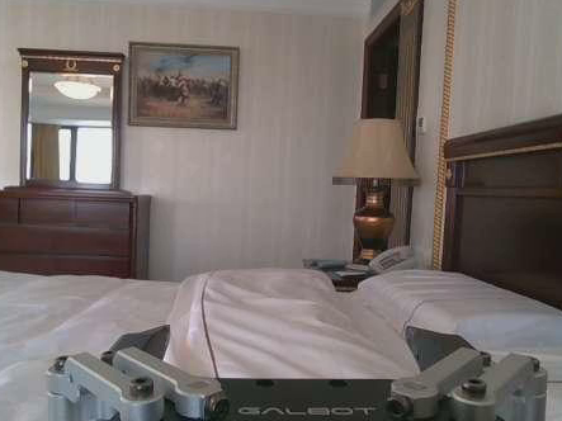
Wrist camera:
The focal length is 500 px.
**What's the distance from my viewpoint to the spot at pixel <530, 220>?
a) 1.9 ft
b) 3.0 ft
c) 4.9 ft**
c

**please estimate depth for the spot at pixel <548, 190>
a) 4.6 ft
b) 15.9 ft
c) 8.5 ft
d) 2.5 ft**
a

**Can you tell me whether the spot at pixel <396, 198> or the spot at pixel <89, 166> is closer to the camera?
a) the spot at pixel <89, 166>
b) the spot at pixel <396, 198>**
b

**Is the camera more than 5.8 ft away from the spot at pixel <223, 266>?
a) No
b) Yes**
b

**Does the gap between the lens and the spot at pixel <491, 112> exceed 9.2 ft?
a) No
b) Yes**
a

